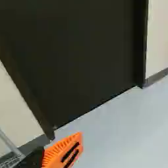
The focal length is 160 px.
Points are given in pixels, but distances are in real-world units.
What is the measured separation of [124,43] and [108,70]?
25.5 centimetres

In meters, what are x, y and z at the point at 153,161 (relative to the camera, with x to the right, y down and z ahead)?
(0.421, 0.497, 0.891)

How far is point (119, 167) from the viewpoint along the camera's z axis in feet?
3.042

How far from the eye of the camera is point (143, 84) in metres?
1.499

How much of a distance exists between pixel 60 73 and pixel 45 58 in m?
0.130

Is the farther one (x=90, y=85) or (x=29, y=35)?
(x=90, y=85)

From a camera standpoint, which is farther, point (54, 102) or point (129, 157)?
point (54, 102)

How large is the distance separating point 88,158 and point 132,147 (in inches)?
11.84

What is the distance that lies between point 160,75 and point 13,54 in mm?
1288

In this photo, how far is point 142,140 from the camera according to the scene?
104.0 cm

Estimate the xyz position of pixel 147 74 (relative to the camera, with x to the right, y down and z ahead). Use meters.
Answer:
(0.610, -0.106, 1.485)

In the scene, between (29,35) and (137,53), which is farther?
(137,53)

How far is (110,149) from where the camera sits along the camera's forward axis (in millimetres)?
1053

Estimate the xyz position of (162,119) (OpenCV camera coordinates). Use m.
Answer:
(0.614, 0.285, 1.144)

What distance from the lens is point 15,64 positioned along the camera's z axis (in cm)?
98.8

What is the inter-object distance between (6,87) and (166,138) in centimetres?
103.1

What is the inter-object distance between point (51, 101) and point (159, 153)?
82.4 cm

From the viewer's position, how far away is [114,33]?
1229 mm

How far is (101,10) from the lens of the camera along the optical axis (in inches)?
43.79

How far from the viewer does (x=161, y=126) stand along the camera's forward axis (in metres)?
1.093

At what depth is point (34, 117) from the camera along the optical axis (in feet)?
3.741
